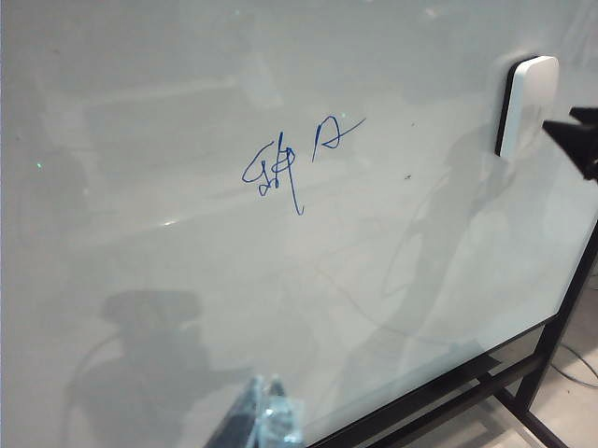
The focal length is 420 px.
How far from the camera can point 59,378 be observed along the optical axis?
0.421m

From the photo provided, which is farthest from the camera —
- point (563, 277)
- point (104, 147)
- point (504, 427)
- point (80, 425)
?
point (504, 427)

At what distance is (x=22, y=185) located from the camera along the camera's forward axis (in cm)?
33.0

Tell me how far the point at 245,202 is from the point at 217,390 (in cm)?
25.7

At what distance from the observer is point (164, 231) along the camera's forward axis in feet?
1.327

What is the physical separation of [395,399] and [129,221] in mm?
579

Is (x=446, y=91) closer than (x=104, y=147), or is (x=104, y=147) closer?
(x=104, y=147)

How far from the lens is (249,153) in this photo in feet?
1.342

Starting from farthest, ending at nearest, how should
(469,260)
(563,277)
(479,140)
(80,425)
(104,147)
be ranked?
1. (563,277)
2. (469,260)
3. (479,140)
4. (80,425)
5. (104,147)

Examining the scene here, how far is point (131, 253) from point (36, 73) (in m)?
0.167

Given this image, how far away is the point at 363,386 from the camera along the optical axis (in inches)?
27.14

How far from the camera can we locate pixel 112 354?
43.7 centimetres

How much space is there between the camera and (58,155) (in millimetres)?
333

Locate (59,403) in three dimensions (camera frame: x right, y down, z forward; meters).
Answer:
(-0.252, 0.182, 0.433)

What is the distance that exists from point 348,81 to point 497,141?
10.39 inches

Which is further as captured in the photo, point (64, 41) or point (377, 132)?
point (377, 132)

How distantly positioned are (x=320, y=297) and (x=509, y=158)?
1.051 feet

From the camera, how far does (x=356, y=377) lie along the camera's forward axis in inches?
26.23

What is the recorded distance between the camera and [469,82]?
19.80 inches

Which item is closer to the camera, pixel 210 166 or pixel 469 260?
pixel 210 166

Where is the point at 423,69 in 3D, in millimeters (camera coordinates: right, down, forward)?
(127, -169, 462)

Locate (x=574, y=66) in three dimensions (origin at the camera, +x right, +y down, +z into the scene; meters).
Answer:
(0.365, -0.217, 0.581)

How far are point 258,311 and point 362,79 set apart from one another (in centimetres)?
28.6
